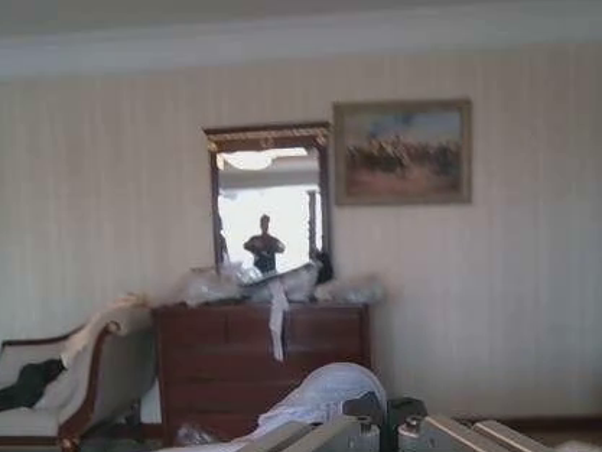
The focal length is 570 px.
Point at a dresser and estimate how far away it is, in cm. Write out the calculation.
Pixel: (263, 361)
Opposite edges: (157, 376), (370, 355)
Span in the image = √((370 − 157)² + (376 − 355)²) = 214 px
Actual span ≈ 116.6 cm
Distance = focal length × actual span / span in the image = 570 × 116.6 / 214 = 310.6 cm
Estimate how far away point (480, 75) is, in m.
3.317
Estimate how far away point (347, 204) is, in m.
3.427
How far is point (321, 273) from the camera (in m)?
3.297
